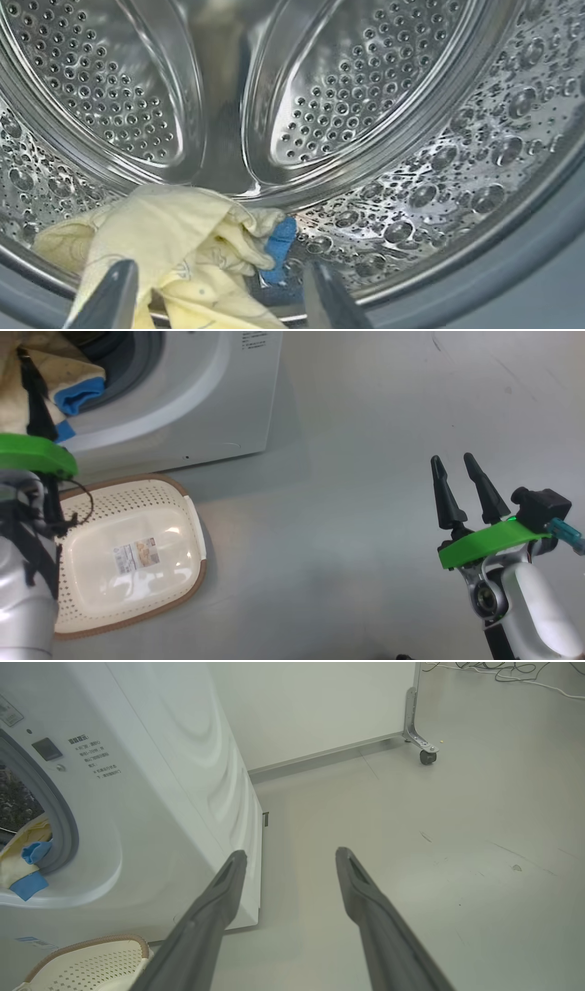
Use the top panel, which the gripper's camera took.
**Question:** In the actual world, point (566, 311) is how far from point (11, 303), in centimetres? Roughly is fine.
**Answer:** 24 centimetres

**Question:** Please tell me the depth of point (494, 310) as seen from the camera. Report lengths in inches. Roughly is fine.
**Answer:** 7 inches

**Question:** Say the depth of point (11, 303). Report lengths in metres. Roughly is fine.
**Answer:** 0.20 metres

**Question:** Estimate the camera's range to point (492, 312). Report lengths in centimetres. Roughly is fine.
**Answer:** 17 centimetres

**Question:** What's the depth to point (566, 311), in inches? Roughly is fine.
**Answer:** 6 inches

